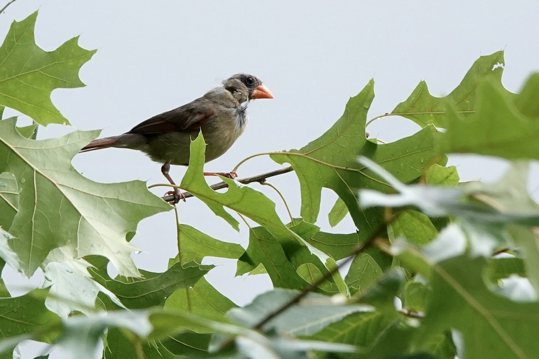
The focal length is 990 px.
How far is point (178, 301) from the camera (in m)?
0.96
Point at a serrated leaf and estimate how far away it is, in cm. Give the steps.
Pixel: (343, 166)
Opposite edges: (299, 181), (435, 132)
Apparent span = √((435 − 299)² + (181 − 132)²) = 145 px
True span ≈ 14.0 cm
Distance from the camera = focal length × true span / apparent span = 990 × 14.0 / 145 = 95.6 cm
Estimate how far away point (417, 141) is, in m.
0.94
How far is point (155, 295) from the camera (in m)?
0.88
